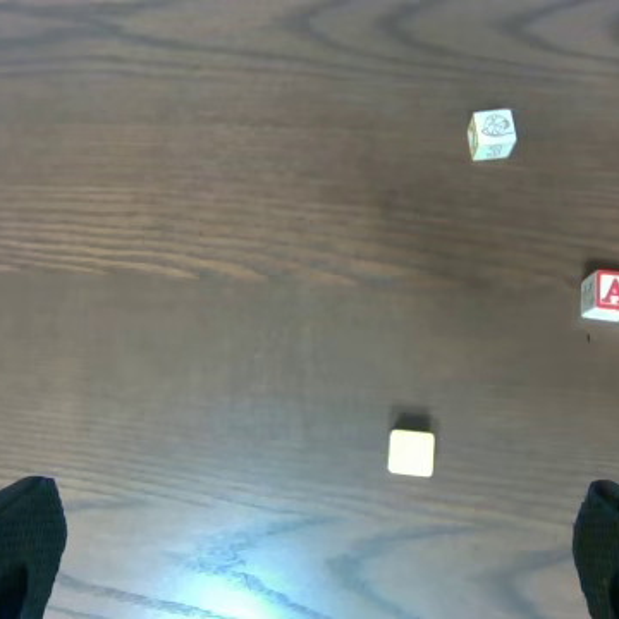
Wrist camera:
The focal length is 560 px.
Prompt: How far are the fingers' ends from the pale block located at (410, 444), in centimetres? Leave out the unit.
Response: 31.2

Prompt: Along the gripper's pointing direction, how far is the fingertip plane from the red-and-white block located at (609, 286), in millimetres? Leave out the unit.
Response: 303

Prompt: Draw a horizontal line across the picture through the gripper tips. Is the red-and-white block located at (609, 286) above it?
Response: yes

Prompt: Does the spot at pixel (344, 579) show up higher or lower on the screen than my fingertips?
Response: lower

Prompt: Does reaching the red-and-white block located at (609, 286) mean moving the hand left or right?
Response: right

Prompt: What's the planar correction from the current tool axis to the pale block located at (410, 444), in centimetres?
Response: right: 6.8 and down: 18.6

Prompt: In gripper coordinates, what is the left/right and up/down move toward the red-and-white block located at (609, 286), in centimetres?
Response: right: 21.6 and down: 9.1

